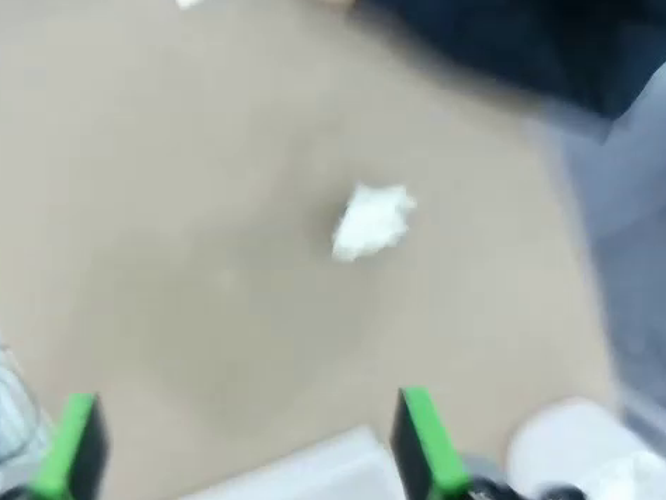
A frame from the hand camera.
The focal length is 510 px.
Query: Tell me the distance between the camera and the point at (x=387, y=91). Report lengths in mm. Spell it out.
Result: four hundred fifty-seven millimetres
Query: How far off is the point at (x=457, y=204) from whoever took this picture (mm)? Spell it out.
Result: four hundred seventy-seven millimetres
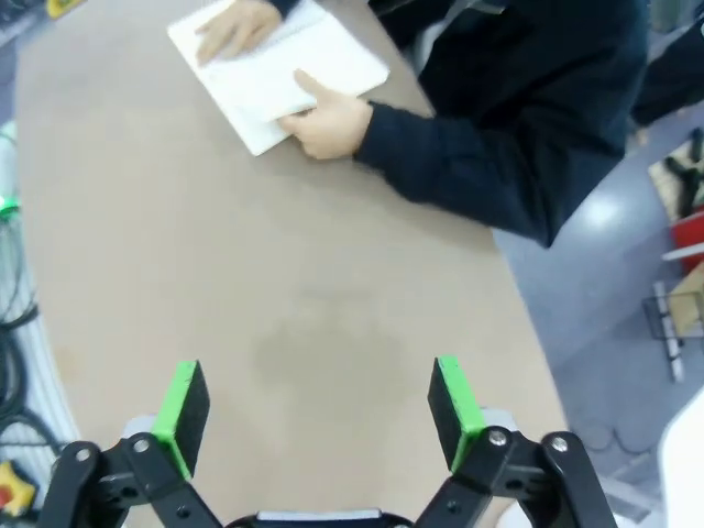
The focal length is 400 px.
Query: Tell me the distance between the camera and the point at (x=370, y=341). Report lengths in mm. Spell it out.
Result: four hundred fifty-eight millimetres
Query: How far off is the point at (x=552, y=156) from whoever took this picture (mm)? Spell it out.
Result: four hundred six millimetres
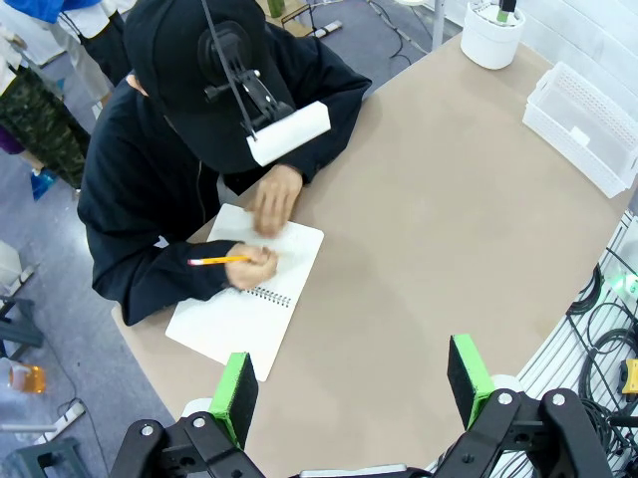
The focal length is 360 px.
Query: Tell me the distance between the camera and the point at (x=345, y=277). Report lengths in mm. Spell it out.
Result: six hundred fifteen millimetres
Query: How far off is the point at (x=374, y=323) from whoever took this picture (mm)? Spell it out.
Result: five hundred eighty-four millimetres
